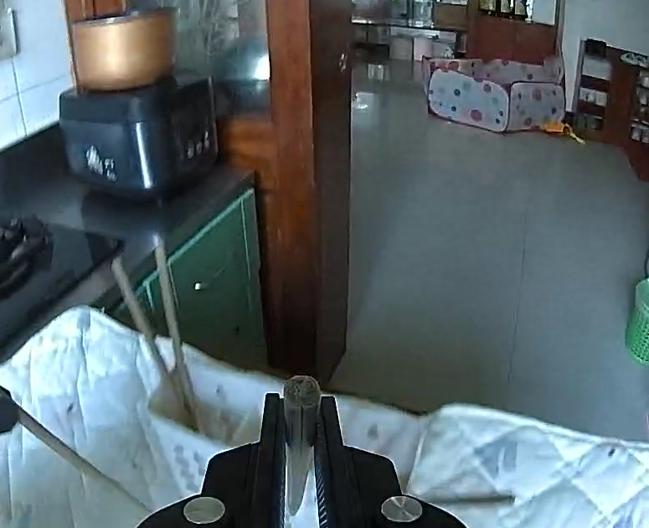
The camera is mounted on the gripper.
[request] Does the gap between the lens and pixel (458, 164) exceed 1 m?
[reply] Yes
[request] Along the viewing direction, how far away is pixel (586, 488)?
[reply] 0.42 m from the camera.
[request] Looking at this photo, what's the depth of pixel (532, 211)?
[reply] 2.66 m.
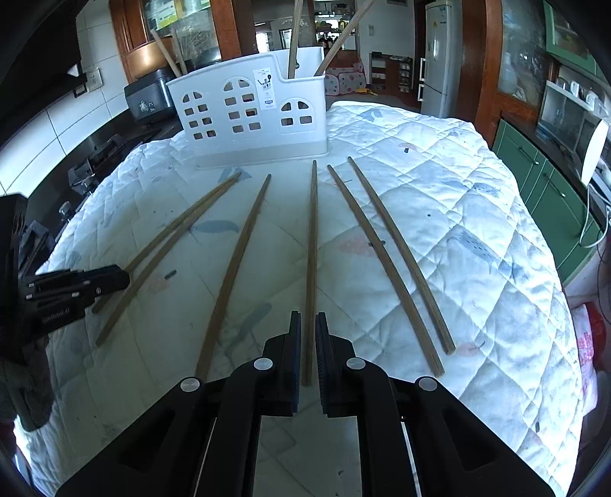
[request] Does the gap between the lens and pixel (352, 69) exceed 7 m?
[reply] No
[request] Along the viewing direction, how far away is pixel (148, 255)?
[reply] 0.21 m from the camera.
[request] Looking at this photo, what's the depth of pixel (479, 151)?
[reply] 0.27 m.
